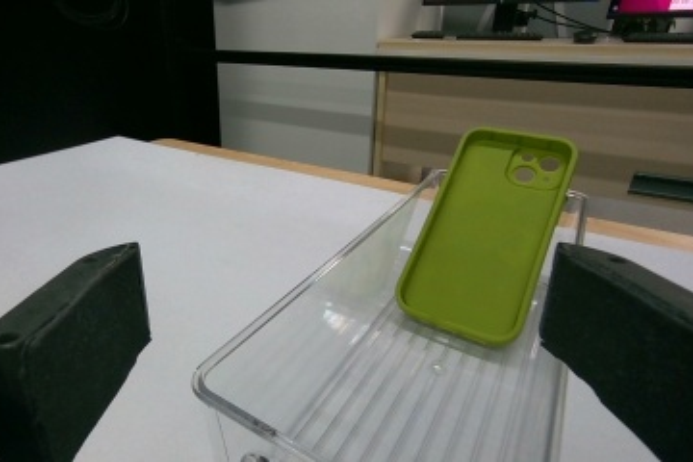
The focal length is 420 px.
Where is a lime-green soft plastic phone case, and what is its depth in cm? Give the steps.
Pixel: (466, 285)
Endpoints: (432, 211), (547, 249)
Size in pixels = √((547 - 432)² + (249 - 211)²) = 121 px
Actual size ≈ 7.4 cm
Depth = focal length × actual size / size in pixels = 420 × 7.4 / 121 = 25.7 cm
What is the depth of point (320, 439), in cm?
18.9
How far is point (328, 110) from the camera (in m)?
1.621
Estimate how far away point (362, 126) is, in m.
1.574
